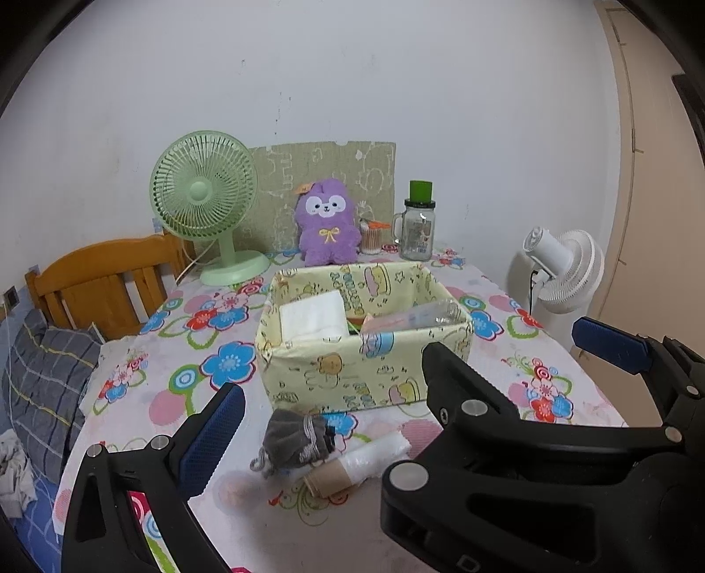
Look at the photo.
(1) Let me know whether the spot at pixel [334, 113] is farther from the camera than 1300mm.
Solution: No.
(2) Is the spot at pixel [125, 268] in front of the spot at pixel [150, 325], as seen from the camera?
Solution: No.
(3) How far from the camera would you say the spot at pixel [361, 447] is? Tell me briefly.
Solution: Around 216mm.
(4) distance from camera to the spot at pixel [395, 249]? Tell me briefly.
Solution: I'd say 690mm.
